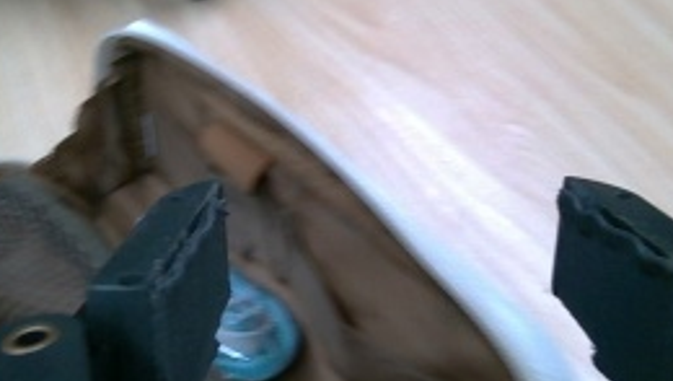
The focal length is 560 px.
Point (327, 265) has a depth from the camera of 18.9 cm.
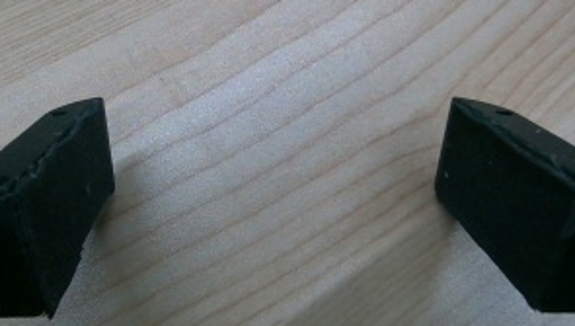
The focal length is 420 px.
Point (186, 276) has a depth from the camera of 9.4 cm.
